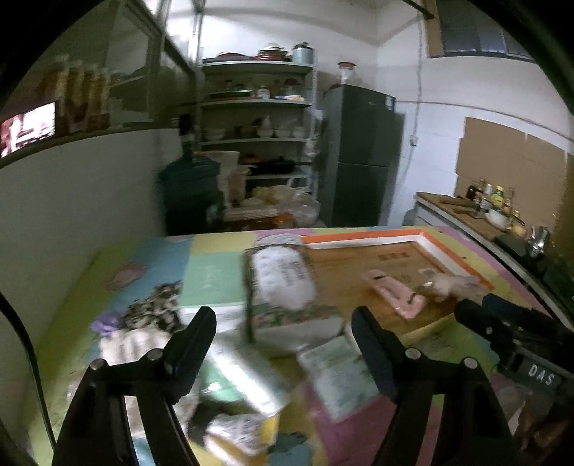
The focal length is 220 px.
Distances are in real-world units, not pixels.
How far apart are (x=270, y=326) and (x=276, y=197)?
3.581 feet

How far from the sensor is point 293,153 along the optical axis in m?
2.04

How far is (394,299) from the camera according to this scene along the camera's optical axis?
26.1 centimetres

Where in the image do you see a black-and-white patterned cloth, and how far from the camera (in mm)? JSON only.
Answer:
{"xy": [154, 308], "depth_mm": 218}

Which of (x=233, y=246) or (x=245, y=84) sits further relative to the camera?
(x=245, y=84)

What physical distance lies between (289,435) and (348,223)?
84.79 inches

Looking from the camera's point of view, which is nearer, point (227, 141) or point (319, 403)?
point (319, 403)

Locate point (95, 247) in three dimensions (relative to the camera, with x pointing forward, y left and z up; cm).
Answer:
(36.8, 43.6, 0.4)

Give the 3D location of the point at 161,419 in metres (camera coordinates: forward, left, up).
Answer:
(0.041, 0.035, -0.049)

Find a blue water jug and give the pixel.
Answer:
(190,186)

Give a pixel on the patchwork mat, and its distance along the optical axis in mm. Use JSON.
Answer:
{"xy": [212, 255], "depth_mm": 252}

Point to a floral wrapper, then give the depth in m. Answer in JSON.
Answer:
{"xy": [283, 283], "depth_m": 0.225}

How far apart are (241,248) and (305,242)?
0.378ft

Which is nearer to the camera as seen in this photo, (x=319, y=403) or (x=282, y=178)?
(x=319, y=403)

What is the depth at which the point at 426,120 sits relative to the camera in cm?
140.4

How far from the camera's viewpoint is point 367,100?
57.78 inches

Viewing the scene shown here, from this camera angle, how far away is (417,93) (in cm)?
137.8

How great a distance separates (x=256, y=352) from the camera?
0.563 feet

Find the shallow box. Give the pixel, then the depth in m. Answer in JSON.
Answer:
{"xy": [362, 238], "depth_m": 0.397}

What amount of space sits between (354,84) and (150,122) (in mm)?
2014

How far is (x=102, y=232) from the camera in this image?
40.1cm

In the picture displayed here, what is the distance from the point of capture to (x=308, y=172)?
2.03 m
